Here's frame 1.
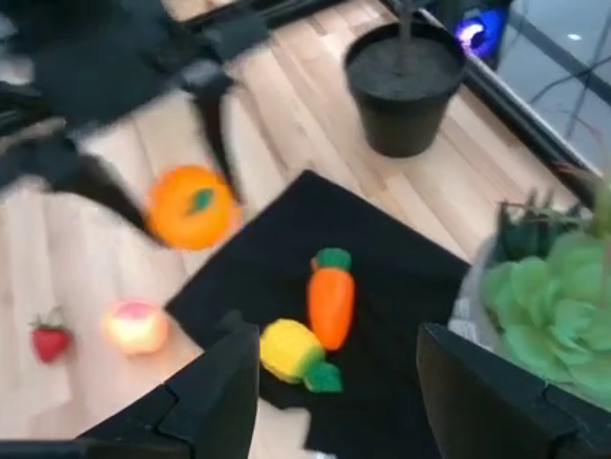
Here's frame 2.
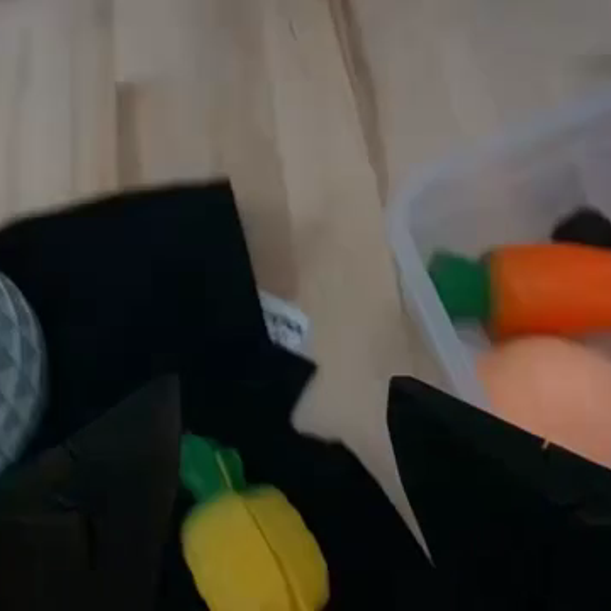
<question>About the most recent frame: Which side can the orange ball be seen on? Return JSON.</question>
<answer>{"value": "right"}</answer>
